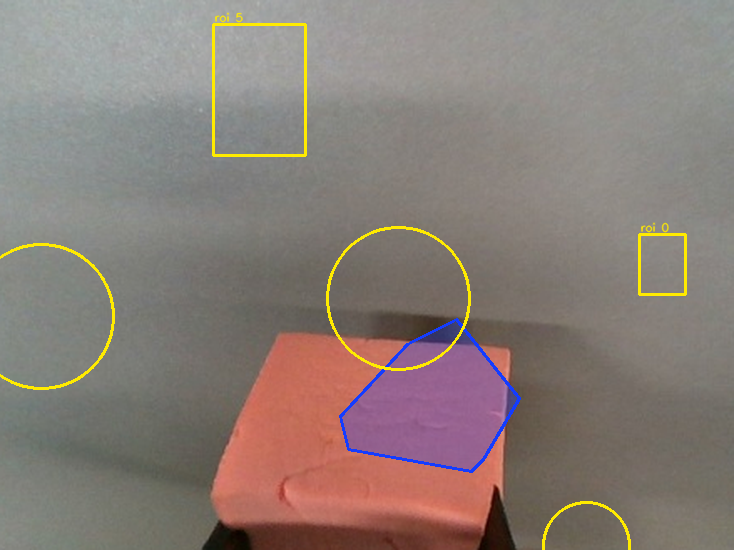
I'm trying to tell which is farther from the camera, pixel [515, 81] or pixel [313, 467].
pixel [515, 81]
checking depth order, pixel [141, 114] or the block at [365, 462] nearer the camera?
the block at [365, 462]
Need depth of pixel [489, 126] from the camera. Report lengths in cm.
about 18.4cm
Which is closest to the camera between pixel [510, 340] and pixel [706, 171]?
pixel [706, 171]
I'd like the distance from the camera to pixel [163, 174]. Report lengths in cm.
about 21.9cm
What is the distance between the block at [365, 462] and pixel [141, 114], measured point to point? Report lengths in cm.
about 14.4cm
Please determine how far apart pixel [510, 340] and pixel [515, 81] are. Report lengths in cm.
about 7.8cm
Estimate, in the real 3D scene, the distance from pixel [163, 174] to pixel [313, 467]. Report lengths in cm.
about 12.8cm
